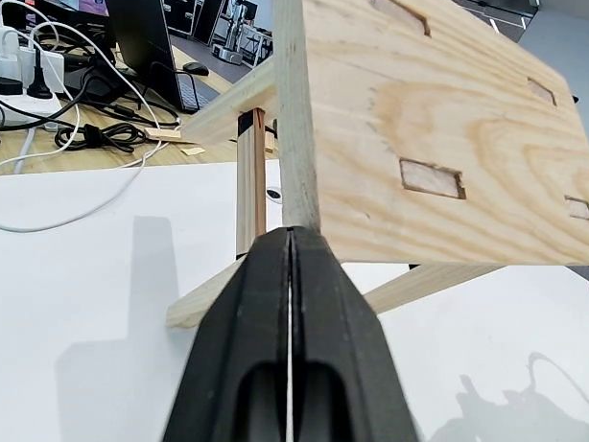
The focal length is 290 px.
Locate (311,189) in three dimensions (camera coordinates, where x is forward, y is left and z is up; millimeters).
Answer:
(101, -6, 11)

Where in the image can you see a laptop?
(145,38)

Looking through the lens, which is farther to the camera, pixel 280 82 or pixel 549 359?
pixel 549 359

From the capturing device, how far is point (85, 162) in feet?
1.404

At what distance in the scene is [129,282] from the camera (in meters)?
0.287

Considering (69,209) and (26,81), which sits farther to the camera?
(26,81)

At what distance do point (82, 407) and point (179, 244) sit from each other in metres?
0.186

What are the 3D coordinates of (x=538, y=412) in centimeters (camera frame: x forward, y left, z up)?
(32.7, -27.8, -21.9)

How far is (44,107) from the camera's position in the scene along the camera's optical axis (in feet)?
1.557

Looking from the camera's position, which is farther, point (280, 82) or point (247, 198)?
point (247, 198)

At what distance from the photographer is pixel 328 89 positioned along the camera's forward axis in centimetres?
11.1

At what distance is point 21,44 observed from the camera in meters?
0.461

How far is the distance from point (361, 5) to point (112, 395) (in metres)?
0.284

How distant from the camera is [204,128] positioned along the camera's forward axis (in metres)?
0.214

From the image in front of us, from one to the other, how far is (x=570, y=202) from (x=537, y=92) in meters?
0.077

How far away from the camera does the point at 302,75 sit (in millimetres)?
112

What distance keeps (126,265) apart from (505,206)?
0.324 metres

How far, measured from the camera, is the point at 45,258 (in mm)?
275
